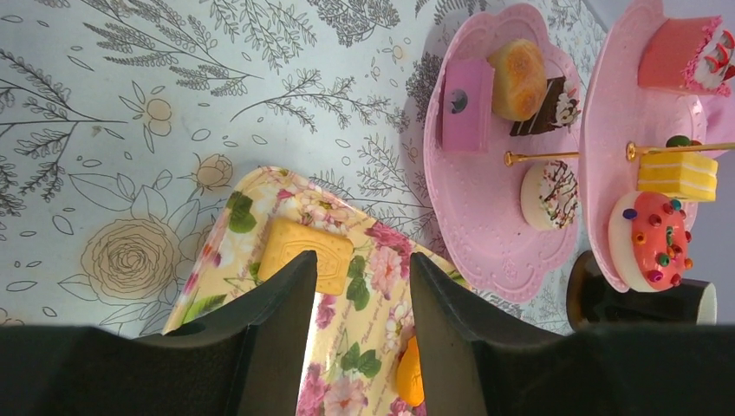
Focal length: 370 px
### Suppose someone mistakenly exchanged the positions of the yellow biscuit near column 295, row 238 and the pink cake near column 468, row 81. Would the pink cake end up on the right or left of the yellow biscuit from this camera's view?
Left.

### In a frame centered on the pink cake with image x pointing right, is the x coordinate of the yellow biscuit negative or positive?
Negative.

